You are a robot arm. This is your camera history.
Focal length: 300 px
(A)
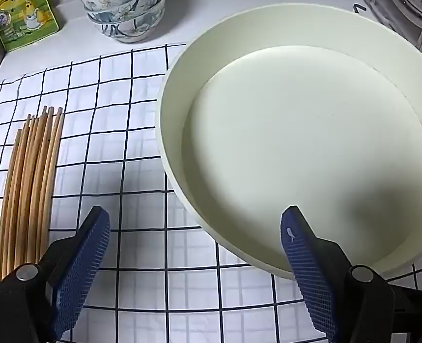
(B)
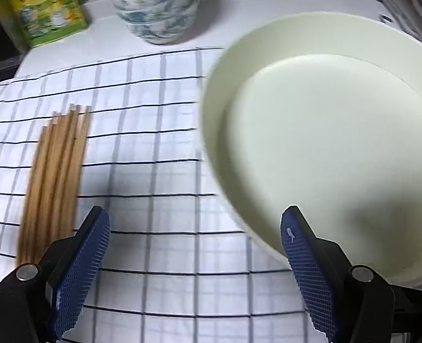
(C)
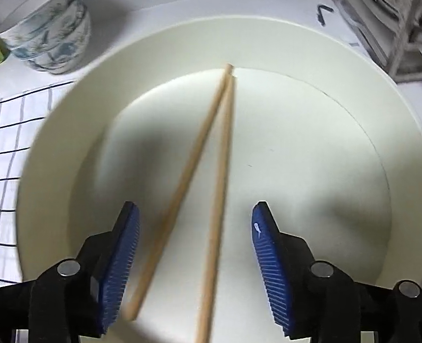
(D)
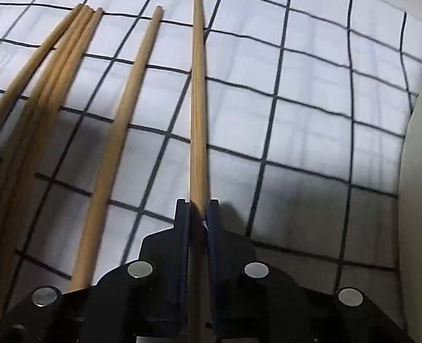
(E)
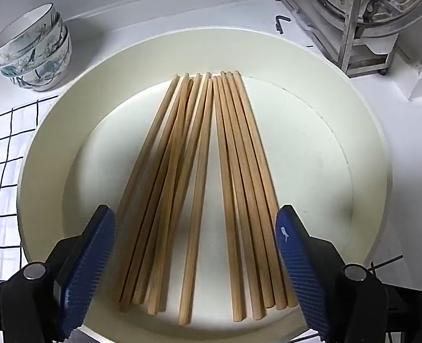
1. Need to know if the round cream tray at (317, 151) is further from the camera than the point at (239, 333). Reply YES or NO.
YES
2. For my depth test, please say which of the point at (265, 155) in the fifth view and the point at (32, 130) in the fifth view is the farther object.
The point at (32, 130) in the fifth view
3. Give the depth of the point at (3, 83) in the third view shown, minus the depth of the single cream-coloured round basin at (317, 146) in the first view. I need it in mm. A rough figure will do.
108 mm
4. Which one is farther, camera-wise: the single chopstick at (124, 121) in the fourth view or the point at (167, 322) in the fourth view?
The single chopstick at (124, 121) in the fourth view
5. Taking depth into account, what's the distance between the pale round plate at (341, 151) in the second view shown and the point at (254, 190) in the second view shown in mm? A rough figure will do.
Approx. 94 mm
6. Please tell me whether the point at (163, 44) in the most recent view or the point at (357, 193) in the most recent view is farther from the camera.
The point at (163, 44) in the most recent view
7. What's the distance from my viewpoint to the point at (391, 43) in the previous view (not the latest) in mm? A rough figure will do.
Approx. 181 mm
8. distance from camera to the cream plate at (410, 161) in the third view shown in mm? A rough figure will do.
Approx. 177 mm
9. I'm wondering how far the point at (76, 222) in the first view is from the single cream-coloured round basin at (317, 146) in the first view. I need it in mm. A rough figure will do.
Approx. 252 mm
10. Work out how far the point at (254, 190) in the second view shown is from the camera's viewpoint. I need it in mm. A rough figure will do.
Approx. 268 mm
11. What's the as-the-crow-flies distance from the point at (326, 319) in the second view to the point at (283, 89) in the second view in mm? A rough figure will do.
Approx. 278 mm
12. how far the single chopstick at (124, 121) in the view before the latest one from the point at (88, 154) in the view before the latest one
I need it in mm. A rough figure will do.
Approx. 24 mm
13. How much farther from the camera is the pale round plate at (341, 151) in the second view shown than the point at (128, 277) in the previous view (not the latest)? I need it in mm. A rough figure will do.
197 mm
